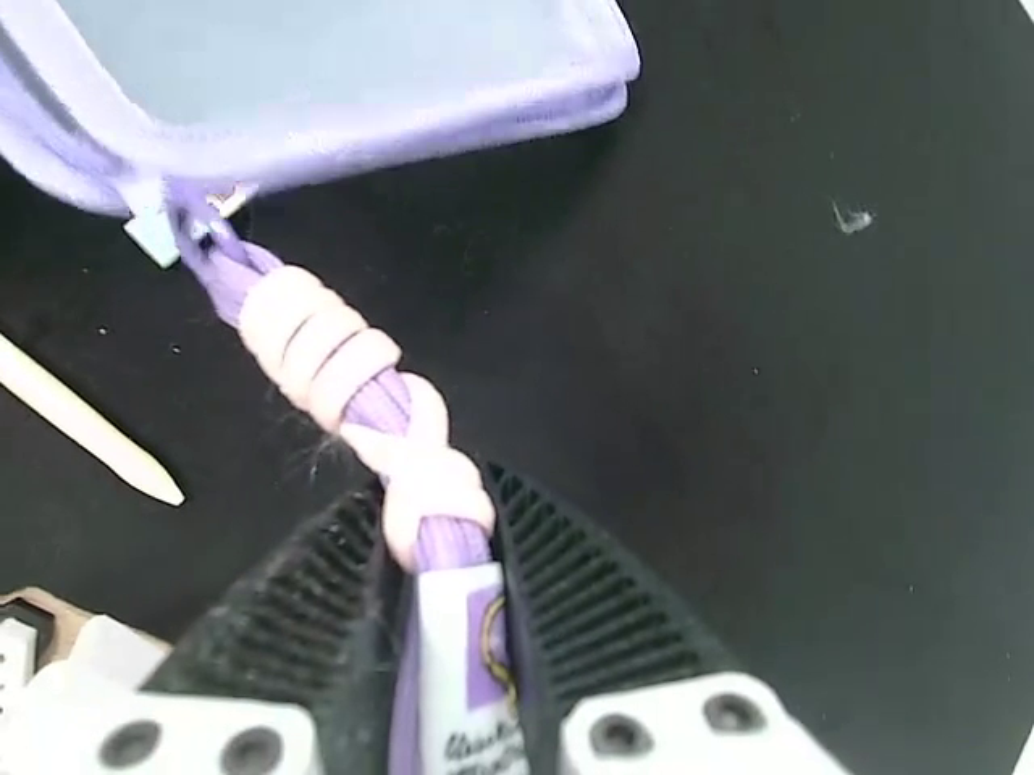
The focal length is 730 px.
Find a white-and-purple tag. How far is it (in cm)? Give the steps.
Position in the image: (472, 735)
Edges: (421, 678), (509, 668)
Size in pixels = √((509 - 421)² + (678 - 668)²) = 89 px
Real size ≈ 1.3 cm
Depth = focal length × real size / size in pixels = 730 × 1.3 / 89 = 10.7 cm
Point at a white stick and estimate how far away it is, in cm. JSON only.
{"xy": [49, 388], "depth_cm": 23.8}
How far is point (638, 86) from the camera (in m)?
0.314
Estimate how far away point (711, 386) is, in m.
0.331
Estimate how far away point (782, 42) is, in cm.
33.8
